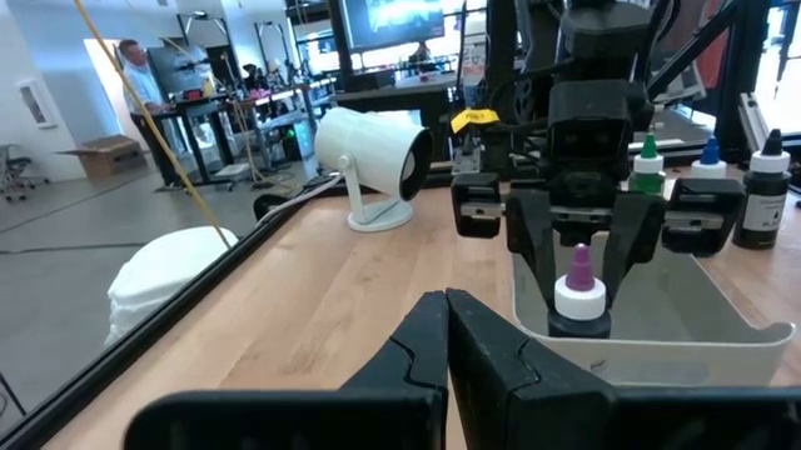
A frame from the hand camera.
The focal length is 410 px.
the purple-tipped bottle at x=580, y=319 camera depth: 23.4 centimetres
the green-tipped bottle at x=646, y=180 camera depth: 45.2 centimetres
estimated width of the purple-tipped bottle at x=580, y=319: 2.7 centimetres
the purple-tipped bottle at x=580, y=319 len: 5.2 centimetres
